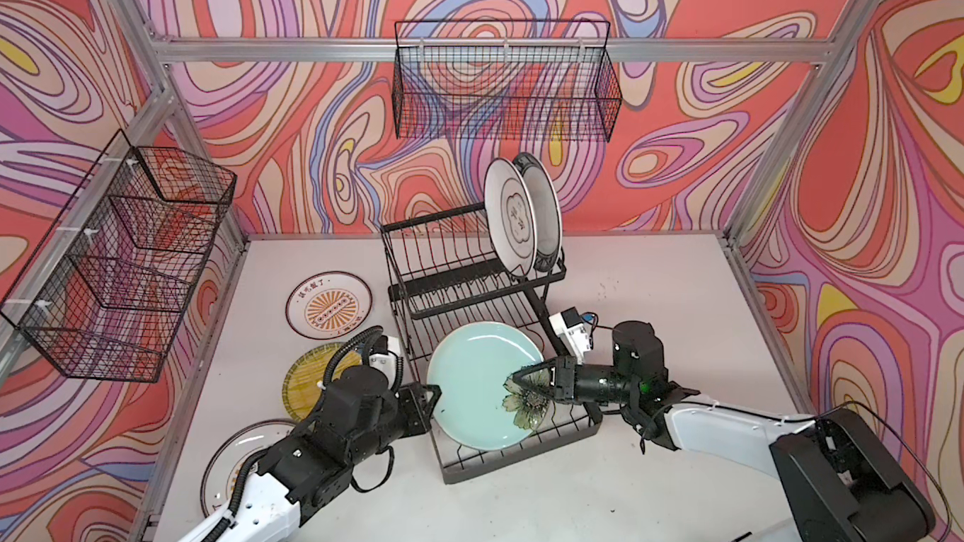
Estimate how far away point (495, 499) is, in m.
0.85
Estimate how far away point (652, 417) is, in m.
0.68
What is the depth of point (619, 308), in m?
1.14
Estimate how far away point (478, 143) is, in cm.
109.7
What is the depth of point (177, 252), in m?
0.85
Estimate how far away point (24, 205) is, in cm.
66.5
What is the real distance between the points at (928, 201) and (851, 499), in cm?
53.2
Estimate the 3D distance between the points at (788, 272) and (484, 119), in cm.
70.1
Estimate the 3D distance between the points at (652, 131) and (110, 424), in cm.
112.2
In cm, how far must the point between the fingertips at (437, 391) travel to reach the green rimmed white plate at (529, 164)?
39.7
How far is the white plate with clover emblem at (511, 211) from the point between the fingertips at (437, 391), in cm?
32.1
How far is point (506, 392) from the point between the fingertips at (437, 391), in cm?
10.9
